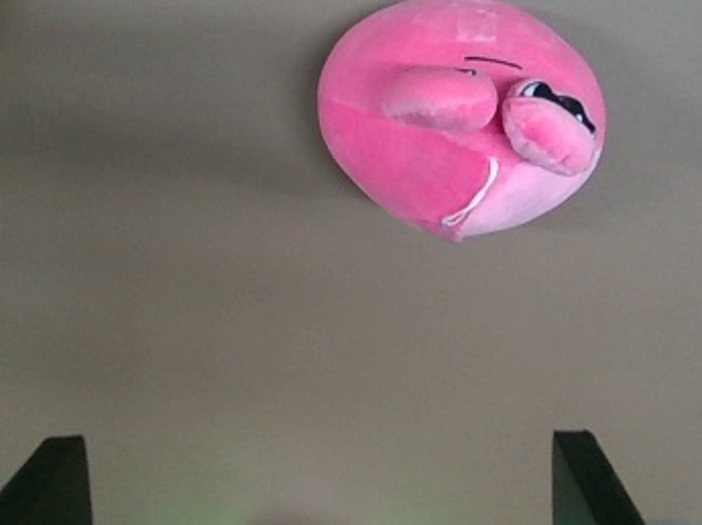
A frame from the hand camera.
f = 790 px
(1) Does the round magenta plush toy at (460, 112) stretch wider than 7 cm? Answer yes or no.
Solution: yes
